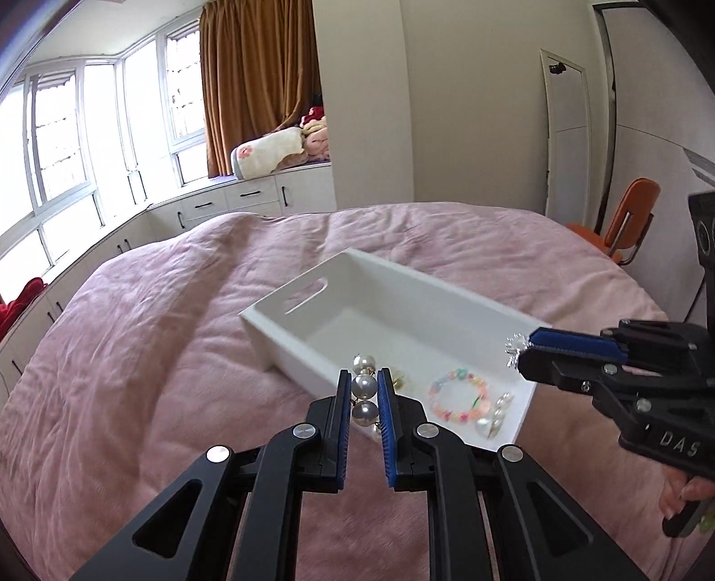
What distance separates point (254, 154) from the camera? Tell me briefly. Around 4.7 feet.
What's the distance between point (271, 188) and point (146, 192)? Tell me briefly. About 5.7 feet, straight-line.
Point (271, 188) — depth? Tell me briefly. Roughly 5.1 feet from the viewpoint.
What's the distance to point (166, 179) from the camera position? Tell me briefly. Point (166, 179) sits about 6.7 feet away.
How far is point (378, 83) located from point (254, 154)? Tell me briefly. They're about 2.7 feet apart.
